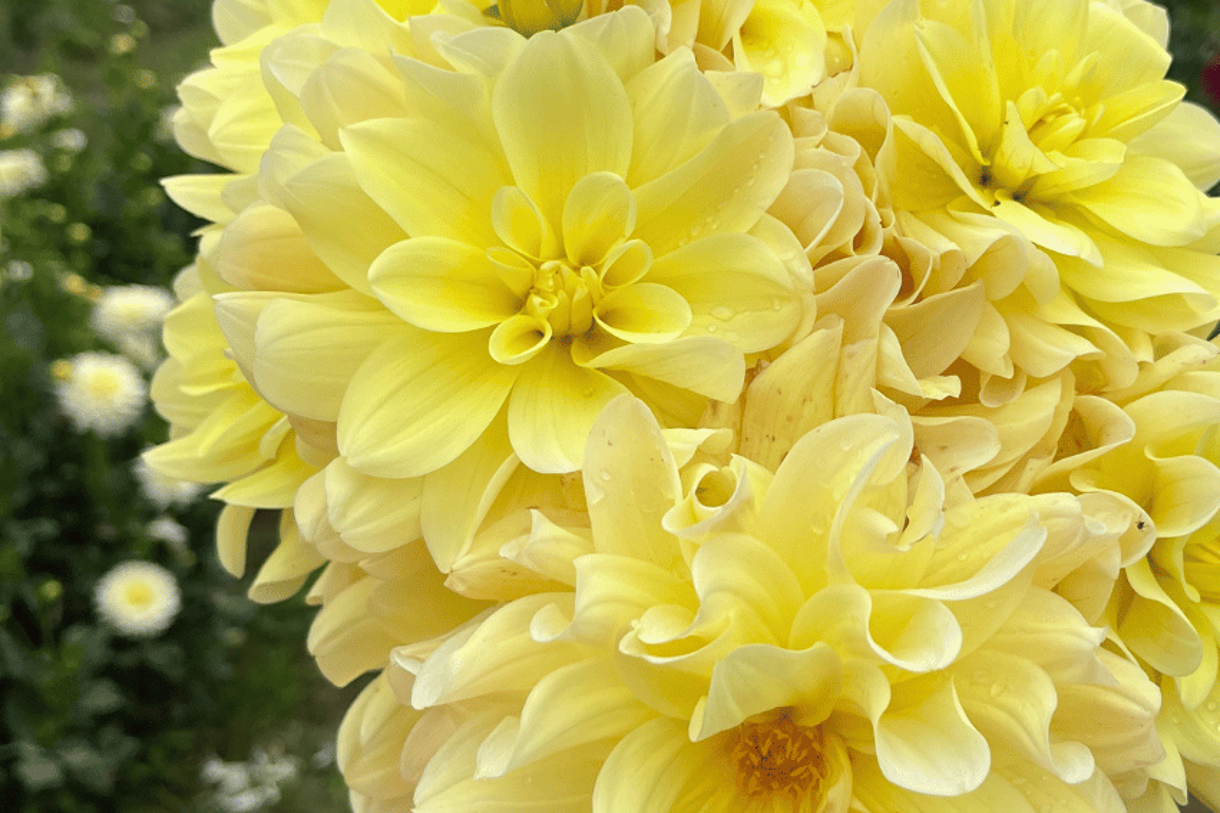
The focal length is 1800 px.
Tell me how long the flower center at pixel (x=1032, y=142) is, end to end.
1.0 inches
Could you tell me the width of the orange flower center at pixel (x=779, y=757)?
0.7 inches
